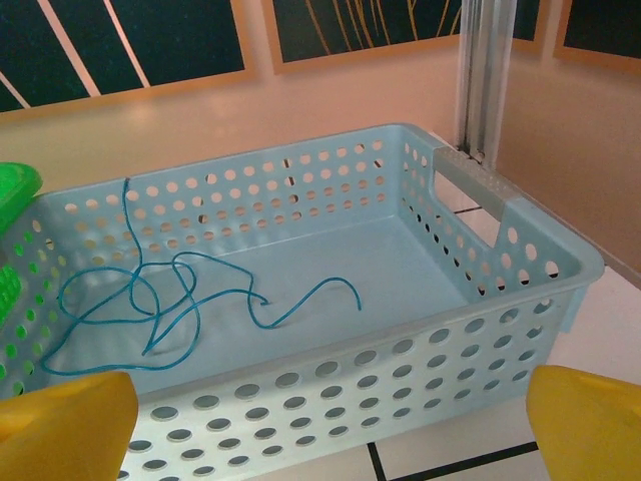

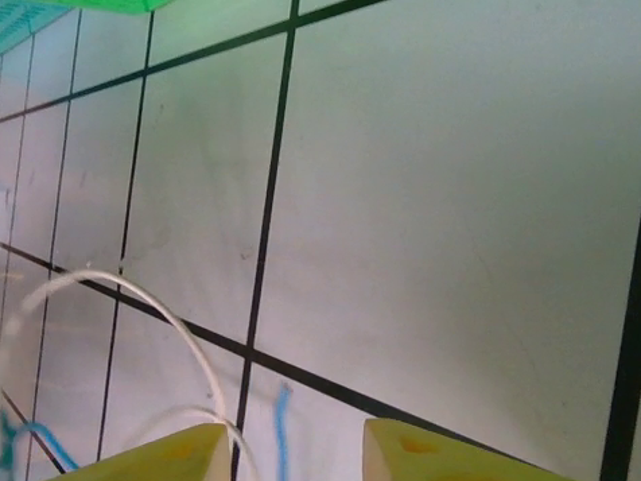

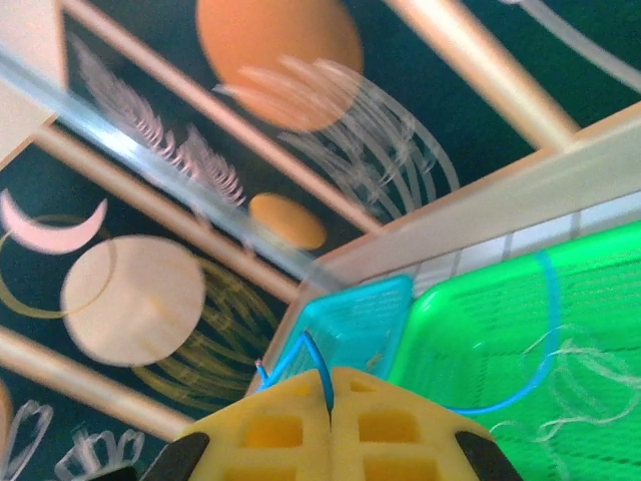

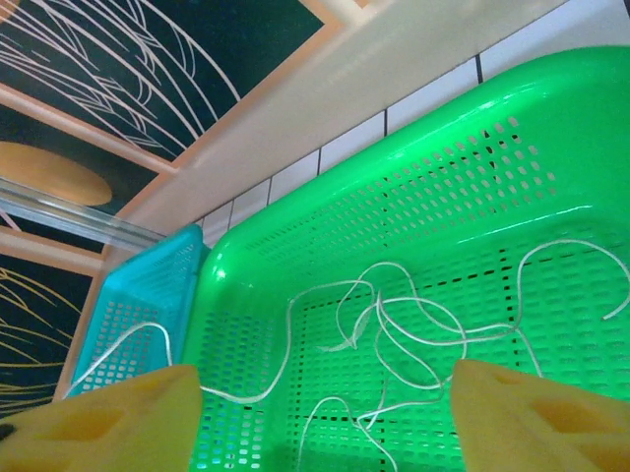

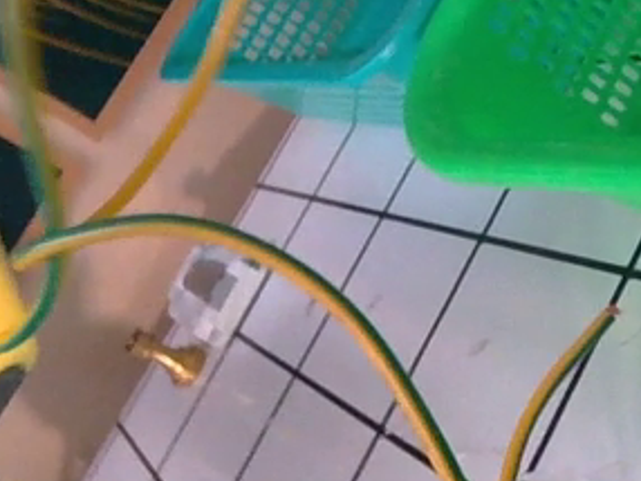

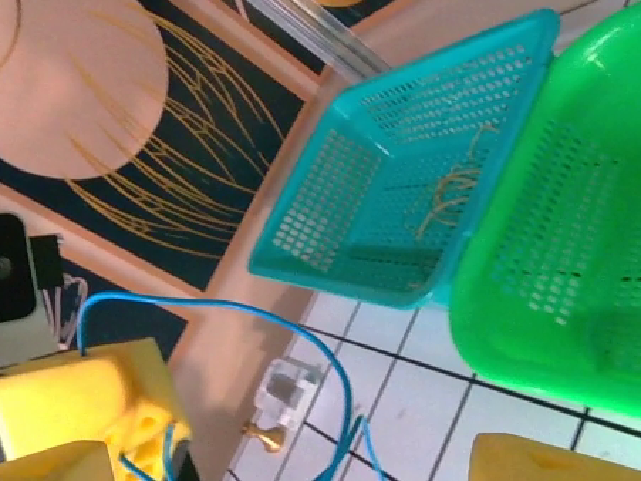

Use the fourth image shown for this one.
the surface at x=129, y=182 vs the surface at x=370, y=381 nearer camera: The surface at x=370, y=381.
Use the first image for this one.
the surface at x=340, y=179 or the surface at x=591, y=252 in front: The surface at x=591, y=252.
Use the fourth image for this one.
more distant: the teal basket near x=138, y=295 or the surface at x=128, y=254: The surface at x=128, y=254.
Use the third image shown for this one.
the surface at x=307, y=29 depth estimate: 45.8 cm.
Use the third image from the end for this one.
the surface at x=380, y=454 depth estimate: 27.2 cm.
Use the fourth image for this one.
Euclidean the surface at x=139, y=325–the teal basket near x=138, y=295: 5.0 cm.
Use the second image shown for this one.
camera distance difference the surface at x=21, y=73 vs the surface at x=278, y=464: 24.2 cm.
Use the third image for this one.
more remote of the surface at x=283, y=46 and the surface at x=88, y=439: The surface at x=88, y=439.
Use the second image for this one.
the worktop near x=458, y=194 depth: 11.5 cm.
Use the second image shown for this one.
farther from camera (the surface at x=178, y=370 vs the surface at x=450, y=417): The surface at x=178, y=370.
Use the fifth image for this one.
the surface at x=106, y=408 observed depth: 74.5 cm.
